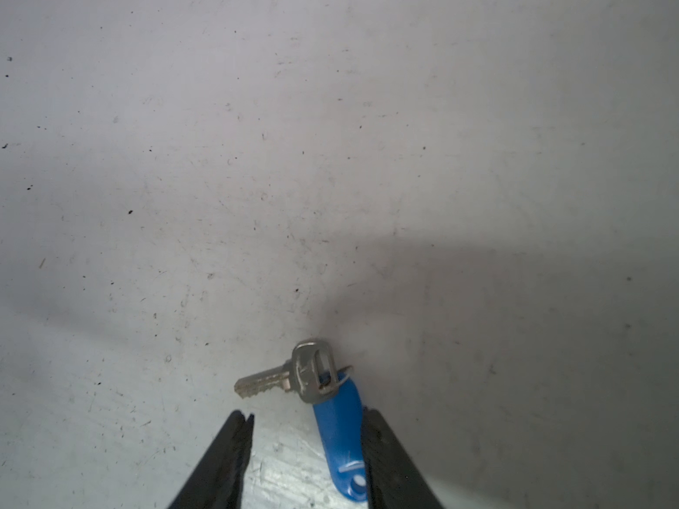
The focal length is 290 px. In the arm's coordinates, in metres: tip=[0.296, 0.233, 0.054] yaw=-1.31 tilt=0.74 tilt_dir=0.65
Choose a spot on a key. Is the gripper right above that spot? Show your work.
Key: pixel (285, 375)
Going straight down, the gripper lands at: (331, 396)
Offset right in the picture: about -0.022 m
Offset up in the picture: about 0.007 m
Picture right, in the arm's axes = (cos(yaw), sin(yaw)) = (cos(-1.31), sin(-1.31)) = (0.258, -0.966)
Picture up, in the arm's axes = (-sin(yaw), cos(yaw)) = (0.966, 0.258)
Move = offset right * picture right + offset up * picture up = -0.022 * (0.258, -0.966) + 0.007 * (0.966, 0.258) = (0.001, 0.023) m
New position = tip + move = (0.296, 0.233) + (0.001, 0.023) = (0.297, 0.256) m
Length of the move = sqrt(0.001^2 + 0.023^2) = 0.023 m
Lined up (within 0.02 m)? 0.023 >= 0.02, so no
